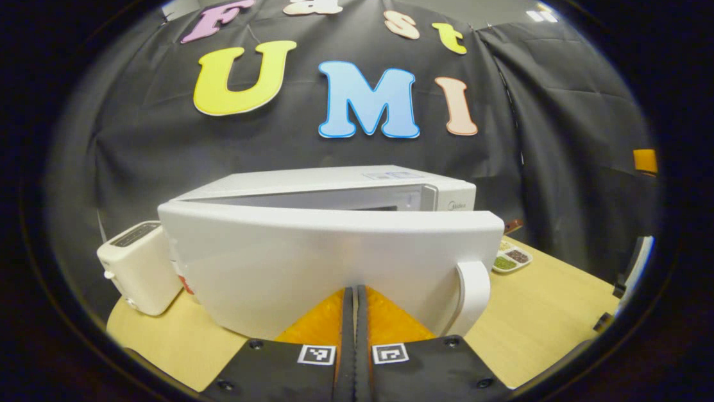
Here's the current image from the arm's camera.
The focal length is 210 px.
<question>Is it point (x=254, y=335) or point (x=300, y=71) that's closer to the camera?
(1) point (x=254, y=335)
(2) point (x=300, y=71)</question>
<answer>1</answer>
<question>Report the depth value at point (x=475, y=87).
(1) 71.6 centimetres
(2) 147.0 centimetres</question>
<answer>1</answer>
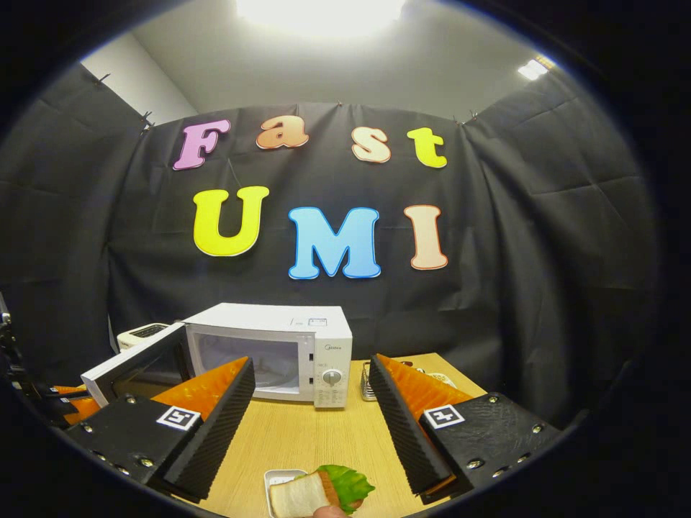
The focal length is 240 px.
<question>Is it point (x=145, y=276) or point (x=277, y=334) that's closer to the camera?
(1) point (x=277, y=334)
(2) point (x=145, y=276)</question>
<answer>1</answer>
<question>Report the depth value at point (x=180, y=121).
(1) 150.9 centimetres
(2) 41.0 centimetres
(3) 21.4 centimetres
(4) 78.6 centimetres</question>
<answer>4</answer>
